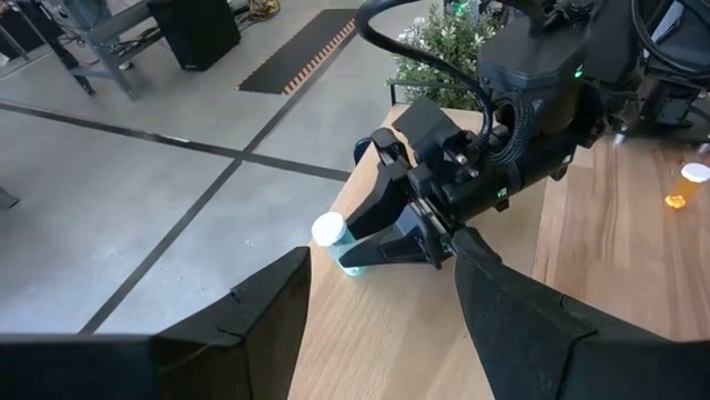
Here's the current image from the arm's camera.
(1) 3 ft: is point (670, 177) farther than that from the camera? (Y/N)
Solution: N
(2) 7 ft: is point (58, 36) farther than that from the camera? (Y/N)
Solution: Y
(3) 10 ft: is point (203, 191) farther than that from the camera? (Y/N)
Solution: N
